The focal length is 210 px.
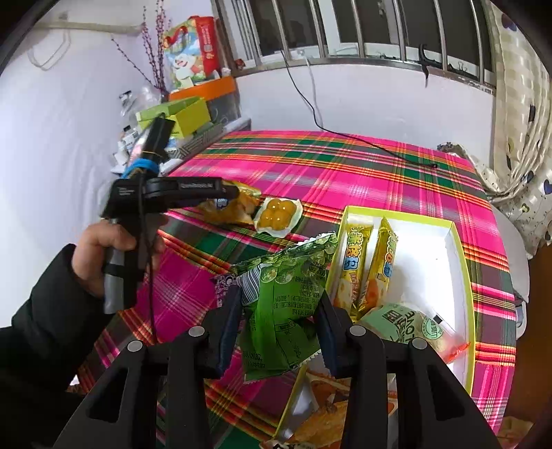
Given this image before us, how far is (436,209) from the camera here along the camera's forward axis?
26.6cm

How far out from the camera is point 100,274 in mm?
154

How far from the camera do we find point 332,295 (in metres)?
0.192

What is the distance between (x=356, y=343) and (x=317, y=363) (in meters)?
0.122

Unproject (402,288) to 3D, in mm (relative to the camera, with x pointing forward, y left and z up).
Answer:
(195, -137, -58)

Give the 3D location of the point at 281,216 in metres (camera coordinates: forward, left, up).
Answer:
(0.294, -0.009, 0.026)

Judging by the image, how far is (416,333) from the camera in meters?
0.120

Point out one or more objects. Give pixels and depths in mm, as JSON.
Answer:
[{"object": "green packet", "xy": [293, 263], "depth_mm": 96}, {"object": "open box", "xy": [431, 256], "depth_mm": 211}]

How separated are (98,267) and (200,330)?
6.42 inches

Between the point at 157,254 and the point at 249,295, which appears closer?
the point at 249,295

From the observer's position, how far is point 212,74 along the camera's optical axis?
0.649 meters

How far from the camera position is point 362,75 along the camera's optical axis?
1.674ft

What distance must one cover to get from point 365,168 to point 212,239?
1.015 feet

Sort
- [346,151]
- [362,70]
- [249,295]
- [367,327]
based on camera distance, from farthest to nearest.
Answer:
[362,70]
[346,151]
[367,327]
[249,295]

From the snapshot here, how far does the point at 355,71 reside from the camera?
1.681 feet

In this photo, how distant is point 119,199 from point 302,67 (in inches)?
30.02

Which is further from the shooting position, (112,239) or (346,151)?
(346,151)

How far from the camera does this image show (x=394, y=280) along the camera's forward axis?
8.00 inches
